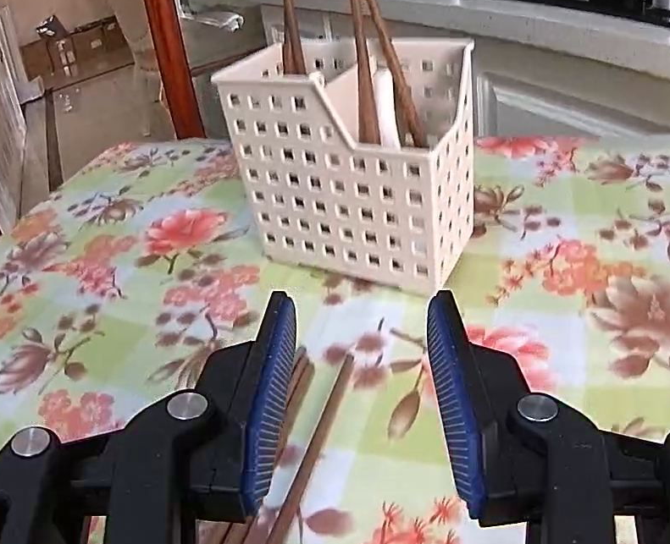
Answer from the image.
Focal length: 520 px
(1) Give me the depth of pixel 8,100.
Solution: approximately 268.7 centimetres
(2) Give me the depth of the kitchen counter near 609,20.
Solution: approximately 51.8 centimetres
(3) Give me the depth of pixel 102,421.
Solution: approximately 29.3 centimetres
